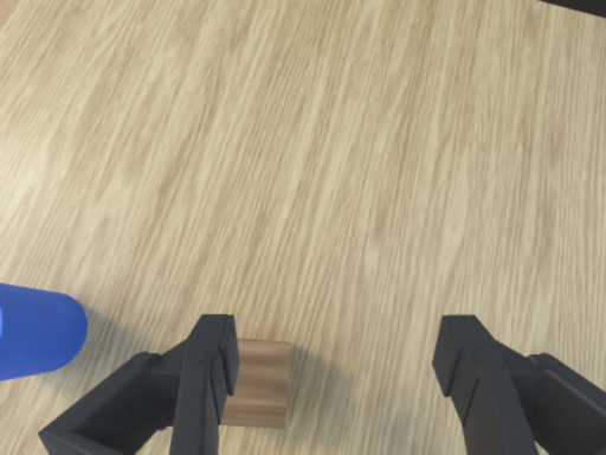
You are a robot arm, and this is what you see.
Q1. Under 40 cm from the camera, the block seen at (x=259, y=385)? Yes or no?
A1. yes

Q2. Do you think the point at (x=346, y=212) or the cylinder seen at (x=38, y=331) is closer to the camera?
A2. the cylinder seen at (x=38, y=331)

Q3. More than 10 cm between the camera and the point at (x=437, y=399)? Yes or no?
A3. yes

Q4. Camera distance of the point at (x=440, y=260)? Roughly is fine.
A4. 22 cm

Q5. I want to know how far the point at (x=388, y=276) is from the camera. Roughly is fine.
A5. 22 cm

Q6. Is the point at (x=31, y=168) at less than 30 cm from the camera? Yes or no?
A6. yes

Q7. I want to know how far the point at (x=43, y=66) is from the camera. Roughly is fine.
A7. 24 cm

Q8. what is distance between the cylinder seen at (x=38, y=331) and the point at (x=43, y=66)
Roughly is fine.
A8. 18 cm

